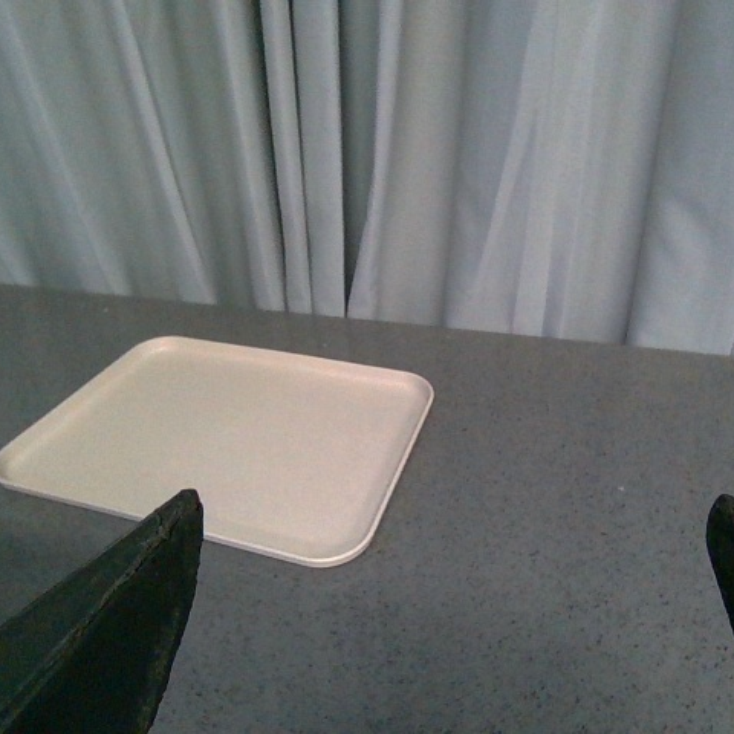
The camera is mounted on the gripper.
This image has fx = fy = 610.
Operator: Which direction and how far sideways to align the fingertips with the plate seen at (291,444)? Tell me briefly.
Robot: 0.102 m to the left.
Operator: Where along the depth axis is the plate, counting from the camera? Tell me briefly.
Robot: Approximately 0.495 m.
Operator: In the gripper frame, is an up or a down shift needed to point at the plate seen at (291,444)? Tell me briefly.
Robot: You'd move down.
